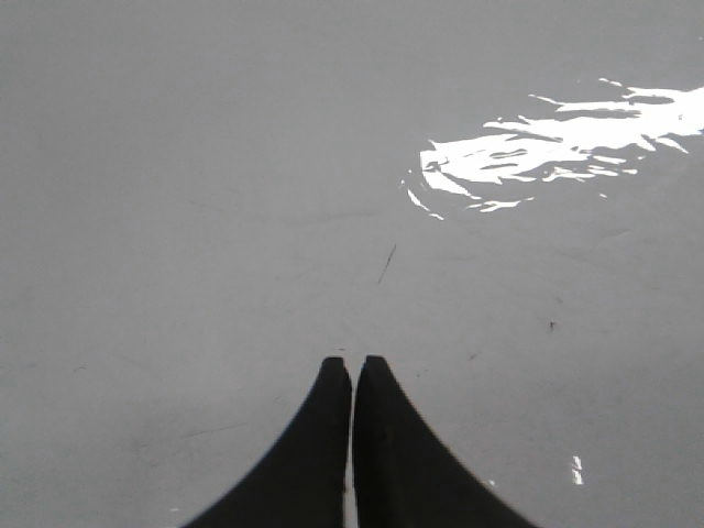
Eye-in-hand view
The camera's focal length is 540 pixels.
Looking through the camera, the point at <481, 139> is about 233mm away.
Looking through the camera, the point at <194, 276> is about 230mm away.
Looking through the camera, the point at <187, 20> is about 277mm away.
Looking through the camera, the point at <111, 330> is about 227mm away.
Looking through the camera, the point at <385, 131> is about 241mm away.
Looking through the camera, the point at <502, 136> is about 232mm away.
